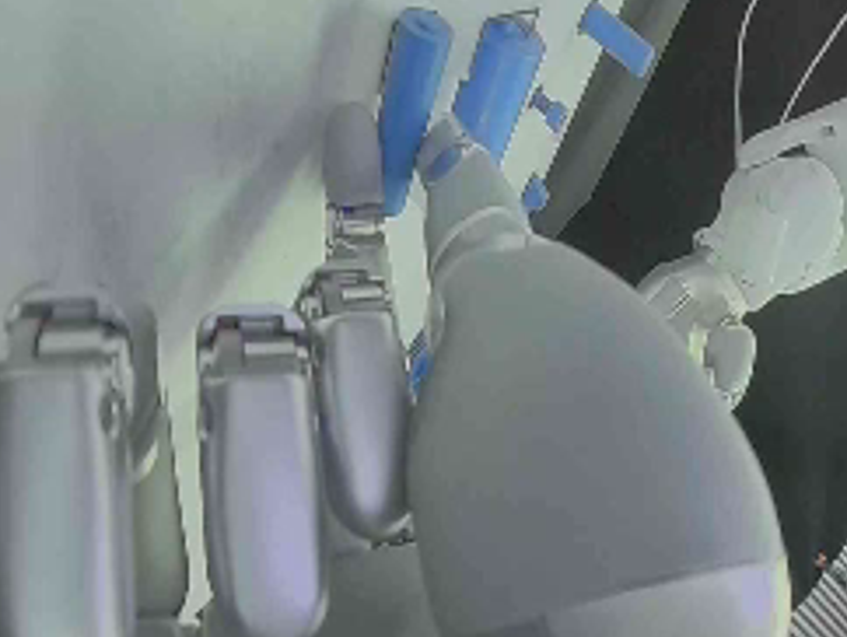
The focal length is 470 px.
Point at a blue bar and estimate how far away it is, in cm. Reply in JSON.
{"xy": [505, 61], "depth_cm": 15.0}
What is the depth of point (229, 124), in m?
0.107
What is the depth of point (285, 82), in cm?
11.4
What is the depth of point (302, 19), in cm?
10.8
